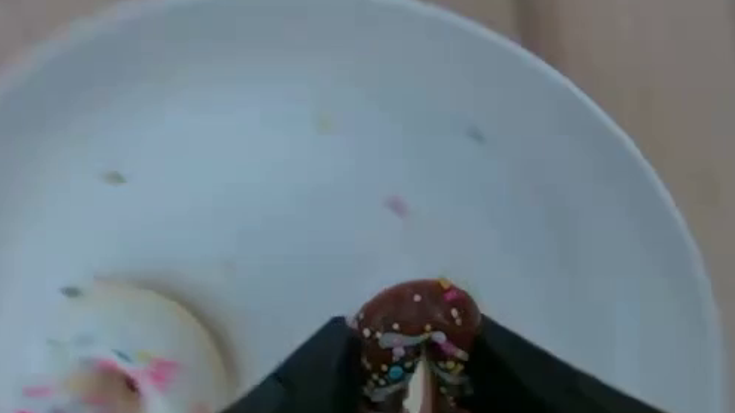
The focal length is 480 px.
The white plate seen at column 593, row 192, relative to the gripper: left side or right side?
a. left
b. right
b. right
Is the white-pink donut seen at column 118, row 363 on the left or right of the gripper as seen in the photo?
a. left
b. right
a. left
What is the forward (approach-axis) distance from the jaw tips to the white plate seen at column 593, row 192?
6 millimetres.
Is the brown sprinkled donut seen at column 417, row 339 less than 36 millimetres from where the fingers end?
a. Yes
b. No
a. Yes
